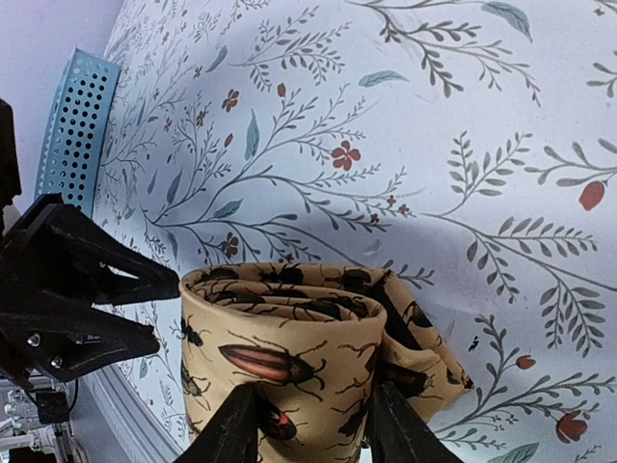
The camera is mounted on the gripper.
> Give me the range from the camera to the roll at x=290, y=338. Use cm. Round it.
8 centimetres
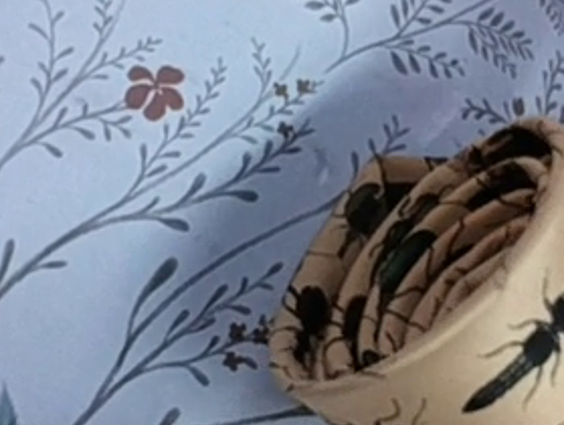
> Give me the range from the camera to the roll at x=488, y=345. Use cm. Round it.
9 centimetres
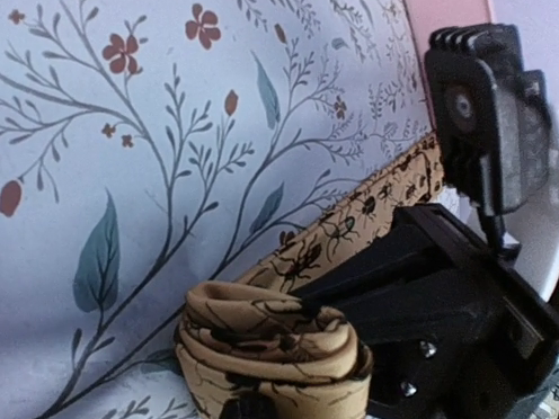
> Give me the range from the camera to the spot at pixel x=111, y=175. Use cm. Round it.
10 centimetres
